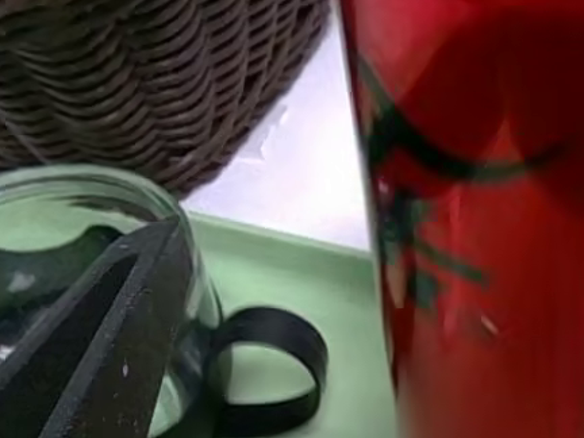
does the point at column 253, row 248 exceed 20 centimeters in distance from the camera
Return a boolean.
True

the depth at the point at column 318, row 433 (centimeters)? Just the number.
22

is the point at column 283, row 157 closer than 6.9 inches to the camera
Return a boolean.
False

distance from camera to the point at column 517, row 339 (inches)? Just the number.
4

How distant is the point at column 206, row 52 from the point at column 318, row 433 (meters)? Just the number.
0.11

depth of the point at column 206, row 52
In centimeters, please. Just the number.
26

